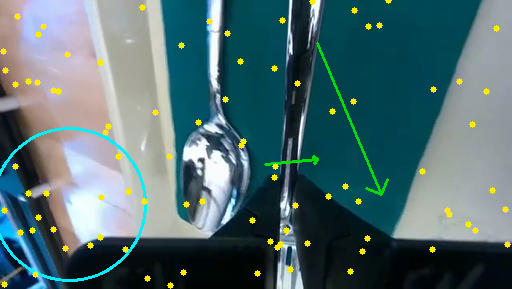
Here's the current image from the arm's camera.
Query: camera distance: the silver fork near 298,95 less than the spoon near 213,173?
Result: Yes
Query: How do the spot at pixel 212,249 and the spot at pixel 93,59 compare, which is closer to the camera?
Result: The spot at pixel 212,249
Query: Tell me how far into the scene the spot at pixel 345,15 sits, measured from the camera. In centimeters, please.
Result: About 9.3 cm
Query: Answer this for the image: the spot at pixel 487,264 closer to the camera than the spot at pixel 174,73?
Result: Yes
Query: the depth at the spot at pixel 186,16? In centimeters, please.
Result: About 12.1 cm
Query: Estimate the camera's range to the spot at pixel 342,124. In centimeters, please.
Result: About 11.0 cm
